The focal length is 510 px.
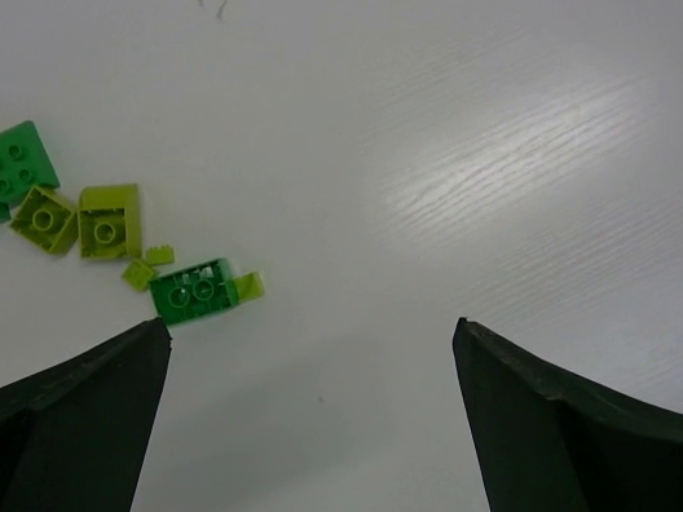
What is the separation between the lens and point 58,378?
0.319 feet

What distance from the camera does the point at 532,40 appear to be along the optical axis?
1.065ft

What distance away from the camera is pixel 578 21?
32.4 cm

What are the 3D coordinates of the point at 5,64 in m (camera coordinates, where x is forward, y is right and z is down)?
(0.331, -0.222, -0.127)

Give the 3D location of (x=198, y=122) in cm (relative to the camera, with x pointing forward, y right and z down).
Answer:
(32.9, -9.3, -8.7)

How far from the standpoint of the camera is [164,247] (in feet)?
1.06

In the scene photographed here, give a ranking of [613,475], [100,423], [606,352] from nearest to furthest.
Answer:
[613,475], [100,423], [606,352]

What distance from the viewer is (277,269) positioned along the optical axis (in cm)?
32.8

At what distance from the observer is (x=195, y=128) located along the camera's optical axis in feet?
1.08

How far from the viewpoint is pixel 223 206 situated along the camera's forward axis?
32.8 cm

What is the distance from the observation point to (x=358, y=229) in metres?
0.33

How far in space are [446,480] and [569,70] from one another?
0.27 m

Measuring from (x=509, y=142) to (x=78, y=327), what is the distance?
0.30 metres

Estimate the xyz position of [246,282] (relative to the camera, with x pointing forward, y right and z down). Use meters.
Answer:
(0.322, -0.061, 0.017)

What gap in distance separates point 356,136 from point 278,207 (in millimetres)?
67

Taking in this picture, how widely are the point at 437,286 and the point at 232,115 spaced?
17.2 centimetres

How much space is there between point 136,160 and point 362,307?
17.6 centimetres

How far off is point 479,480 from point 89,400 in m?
0.29

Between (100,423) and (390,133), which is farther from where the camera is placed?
(390,133)

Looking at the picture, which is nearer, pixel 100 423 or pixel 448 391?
pixel 100 423

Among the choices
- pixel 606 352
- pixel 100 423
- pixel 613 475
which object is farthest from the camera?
pixel 606 352

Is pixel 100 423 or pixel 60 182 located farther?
pixel 60 182

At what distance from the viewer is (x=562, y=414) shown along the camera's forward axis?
0.08m
